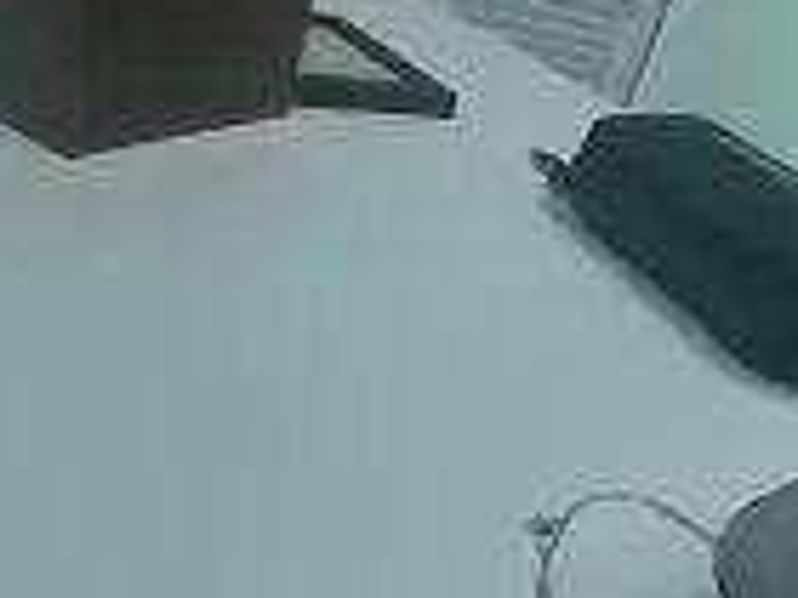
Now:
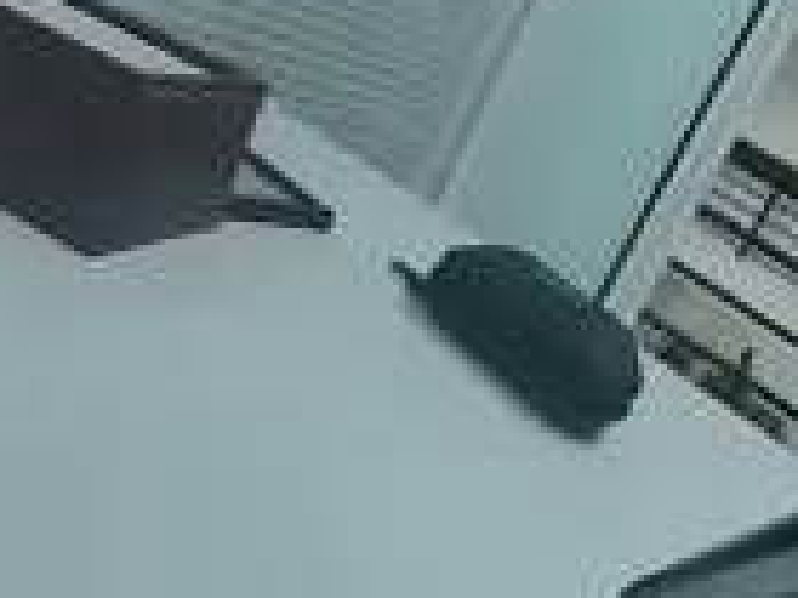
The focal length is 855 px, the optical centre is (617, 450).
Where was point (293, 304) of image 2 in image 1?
[375, 207]
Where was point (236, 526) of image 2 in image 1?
[137, 581]
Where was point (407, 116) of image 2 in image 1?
[587, 19]
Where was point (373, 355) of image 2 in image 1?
[483, 272]
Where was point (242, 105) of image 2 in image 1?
out of view
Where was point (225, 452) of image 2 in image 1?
[171, 437]
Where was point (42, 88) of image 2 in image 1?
out of view
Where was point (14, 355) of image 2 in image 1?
out of view
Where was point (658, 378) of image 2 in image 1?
out of view
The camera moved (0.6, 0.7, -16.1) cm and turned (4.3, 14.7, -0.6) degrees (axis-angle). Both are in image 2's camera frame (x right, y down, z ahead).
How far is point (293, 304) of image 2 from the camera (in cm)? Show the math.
Same point in image 1: (375, 207)
Lens distortion: too large to triangulate
Depth: about 45.7 cm
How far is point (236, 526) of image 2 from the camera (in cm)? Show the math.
Same point in image 1: (137, 581)
Lens distortion: too large to triangulate
Depth: about 28.0 cm
